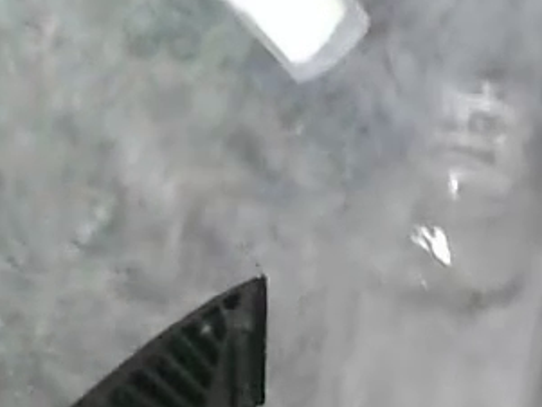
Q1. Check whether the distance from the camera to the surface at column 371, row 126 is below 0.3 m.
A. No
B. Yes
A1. B. Yes

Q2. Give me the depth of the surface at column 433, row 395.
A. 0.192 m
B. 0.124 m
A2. A. 0.192 m

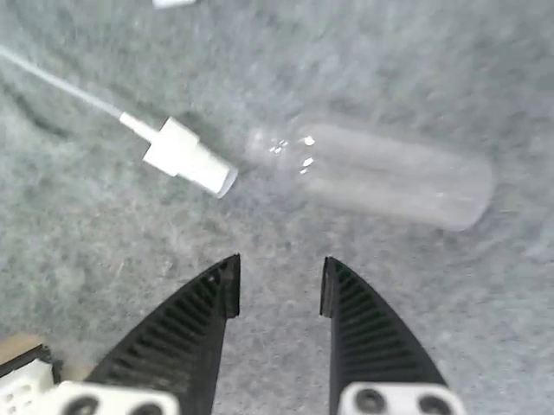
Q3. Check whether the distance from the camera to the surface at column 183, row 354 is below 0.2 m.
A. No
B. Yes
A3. B. Yes

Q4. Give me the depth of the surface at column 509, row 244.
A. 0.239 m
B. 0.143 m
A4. A. 0.239 m

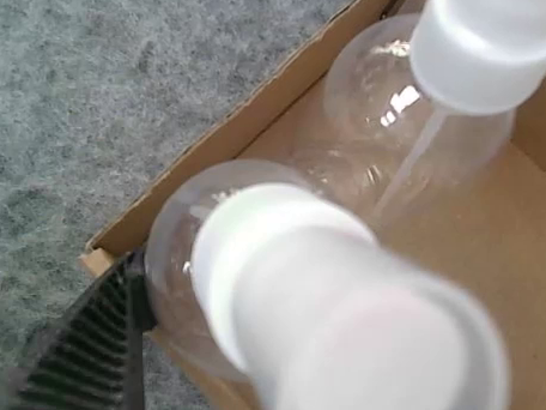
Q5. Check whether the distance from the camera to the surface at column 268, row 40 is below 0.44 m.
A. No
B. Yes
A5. B. Yes

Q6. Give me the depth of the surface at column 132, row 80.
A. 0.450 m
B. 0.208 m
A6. B. 0.208 m

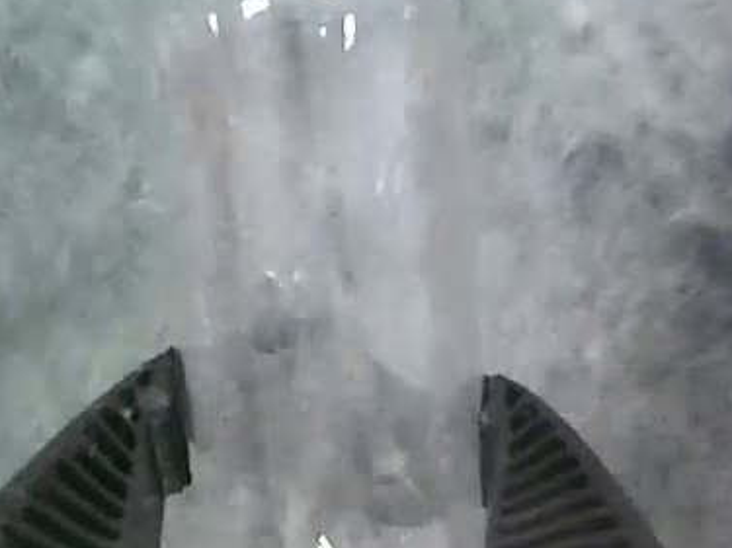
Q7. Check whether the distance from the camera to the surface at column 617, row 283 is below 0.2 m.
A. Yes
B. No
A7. A. Yes

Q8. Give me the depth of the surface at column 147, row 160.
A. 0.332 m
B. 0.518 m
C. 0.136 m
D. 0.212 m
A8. C. 0.136 m

